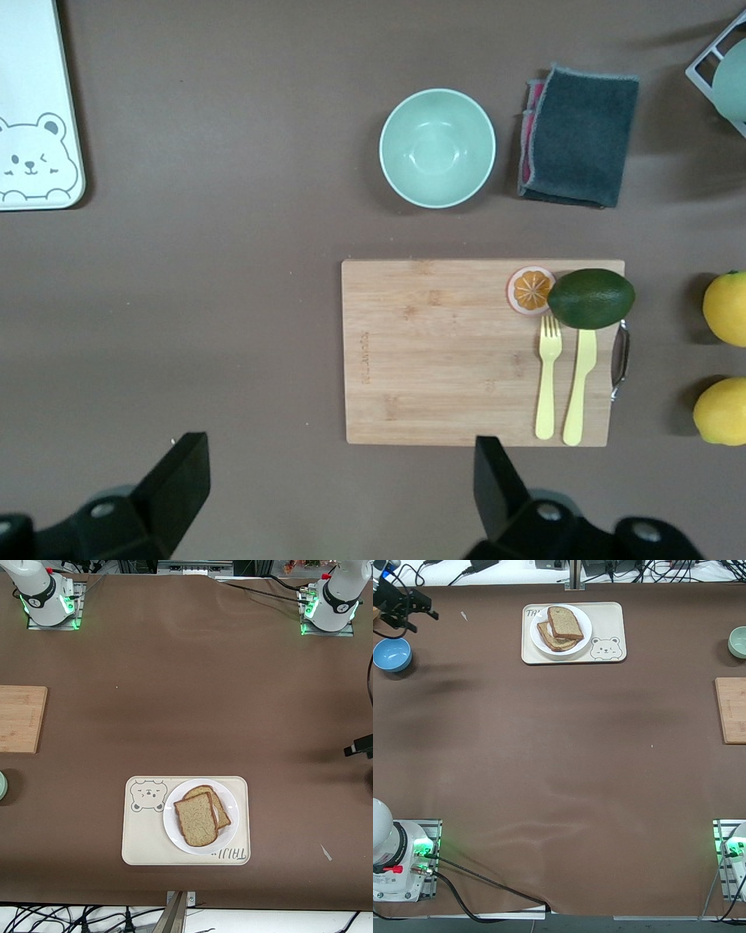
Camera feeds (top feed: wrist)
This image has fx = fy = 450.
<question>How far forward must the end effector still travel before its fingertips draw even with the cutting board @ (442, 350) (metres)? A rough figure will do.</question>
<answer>0.38 m</answer>
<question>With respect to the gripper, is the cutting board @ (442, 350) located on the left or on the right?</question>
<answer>right</answer>
